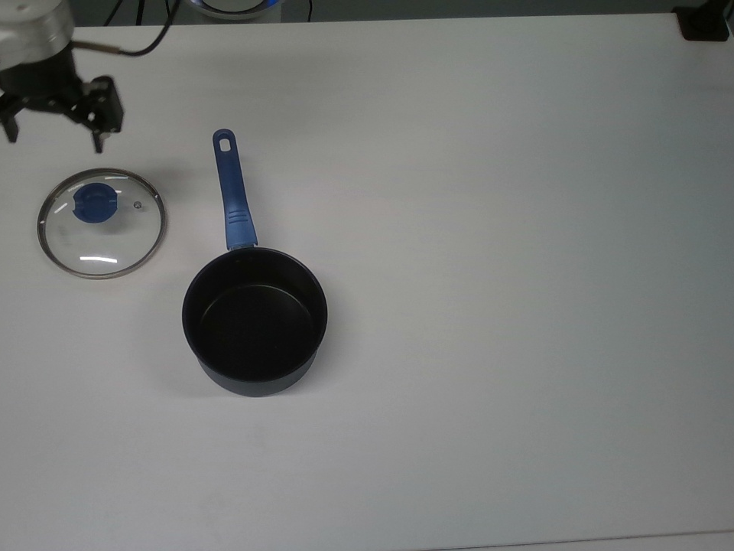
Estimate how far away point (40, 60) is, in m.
0.607
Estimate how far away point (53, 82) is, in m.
0.631
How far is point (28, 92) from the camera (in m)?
0.631
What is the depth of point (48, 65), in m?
0.611
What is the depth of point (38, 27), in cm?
56.1
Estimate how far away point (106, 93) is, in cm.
67.3
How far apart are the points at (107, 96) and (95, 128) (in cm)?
5.5
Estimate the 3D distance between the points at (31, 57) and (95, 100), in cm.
10.3
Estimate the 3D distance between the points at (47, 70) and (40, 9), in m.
0.074
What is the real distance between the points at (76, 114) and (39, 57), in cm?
10.7
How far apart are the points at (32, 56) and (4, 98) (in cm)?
13.8
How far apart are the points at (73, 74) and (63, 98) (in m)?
0.034
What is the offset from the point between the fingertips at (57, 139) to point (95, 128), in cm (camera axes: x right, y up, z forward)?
5.4, 0.3, -4.3
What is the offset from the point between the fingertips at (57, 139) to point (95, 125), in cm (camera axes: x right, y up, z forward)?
5.5, 0.5, -4.6
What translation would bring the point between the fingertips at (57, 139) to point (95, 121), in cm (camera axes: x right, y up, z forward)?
5.5, 1.0, -4.7
